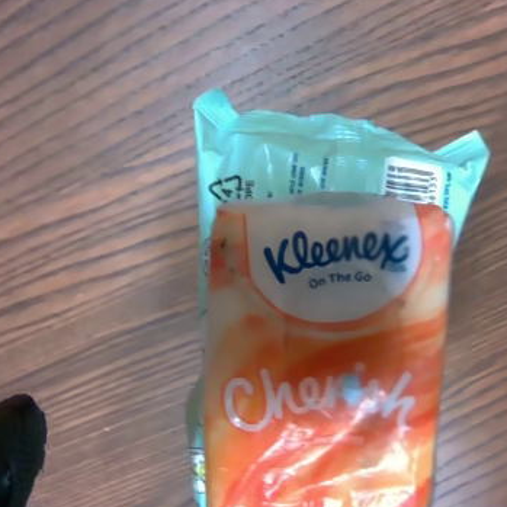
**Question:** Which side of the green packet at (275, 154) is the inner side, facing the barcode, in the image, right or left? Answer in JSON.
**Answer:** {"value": "right"}

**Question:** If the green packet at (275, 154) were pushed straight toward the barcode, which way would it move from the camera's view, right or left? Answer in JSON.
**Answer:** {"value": "right"}

